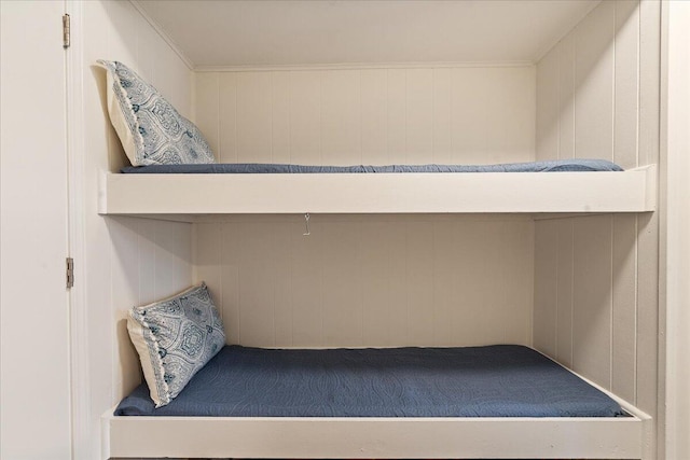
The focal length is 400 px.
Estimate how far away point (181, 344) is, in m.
1.215
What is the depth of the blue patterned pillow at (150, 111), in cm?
113.3
